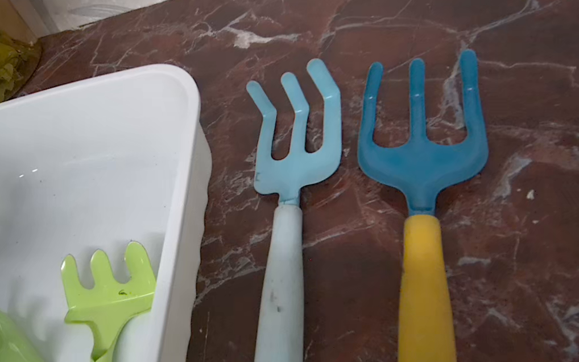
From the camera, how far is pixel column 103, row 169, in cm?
32.0

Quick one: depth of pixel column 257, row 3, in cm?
40.9

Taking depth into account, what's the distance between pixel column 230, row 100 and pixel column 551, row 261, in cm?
23.8

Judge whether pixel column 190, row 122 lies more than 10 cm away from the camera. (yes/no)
yes

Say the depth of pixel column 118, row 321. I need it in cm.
23.5

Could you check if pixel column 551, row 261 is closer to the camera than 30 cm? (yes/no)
yes

